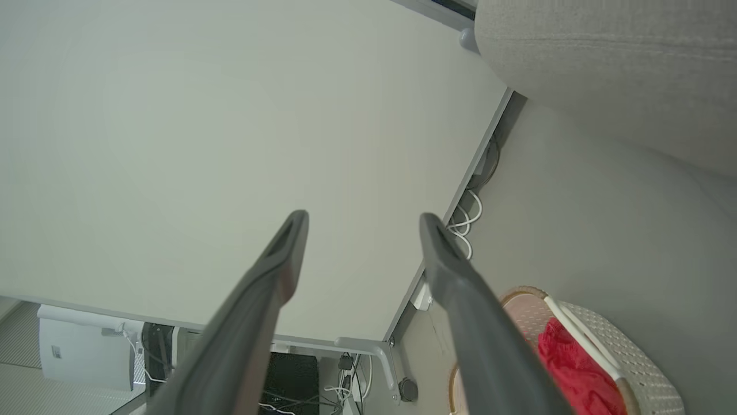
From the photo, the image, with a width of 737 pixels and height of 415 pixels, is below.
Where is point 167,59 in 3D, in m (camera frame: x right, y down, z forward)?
(-0.391, -0.286, 0.537)

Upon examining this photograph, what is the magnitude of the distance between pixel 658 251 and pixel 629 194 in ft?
0.33

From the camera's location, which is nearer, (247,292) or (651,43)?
(247,292)

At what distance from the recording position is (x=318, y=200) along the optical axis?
72.1 centimetres

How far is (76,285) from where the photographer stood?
0.72 metres

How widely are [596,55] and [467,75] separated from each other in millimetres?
493

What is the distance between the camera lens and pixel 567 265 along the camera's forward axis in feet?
1.68

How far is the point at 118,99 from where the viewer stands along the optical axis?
552 mm

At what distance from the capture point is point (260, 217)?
2.348 feet

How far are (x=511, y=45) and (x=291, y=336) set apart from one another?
0.96 m

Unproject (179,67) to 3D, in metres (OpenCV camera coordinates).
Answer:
(-0.372, -0.275, 0.546)

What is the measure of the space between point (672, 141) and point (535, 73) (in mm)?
131

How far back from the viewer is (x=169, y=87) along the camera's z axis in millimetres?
559

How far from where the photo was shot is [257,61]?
56.5 centimetres

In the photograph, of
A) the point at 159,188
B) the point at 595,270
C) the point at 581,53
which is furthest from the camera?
the point at 159,188

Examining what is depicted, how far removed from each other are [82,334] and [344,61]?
1179 mm

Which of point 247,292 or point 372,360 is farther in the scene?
point 372,360

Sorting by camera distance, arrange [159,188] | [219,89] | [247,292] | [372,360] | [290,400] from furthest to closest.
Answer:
[290,400] → [372,360] → [159,188] → [219,89] → [247,292]

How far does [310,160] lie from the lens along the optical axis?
26.43 inches

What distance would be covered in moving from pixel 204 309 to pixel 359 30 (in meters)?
0.85

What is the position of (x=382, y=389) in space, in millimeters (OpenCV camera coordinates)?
(62, 721, 1079)

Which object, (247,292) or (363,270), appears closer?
(247,292)

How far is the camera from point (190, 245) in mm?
722
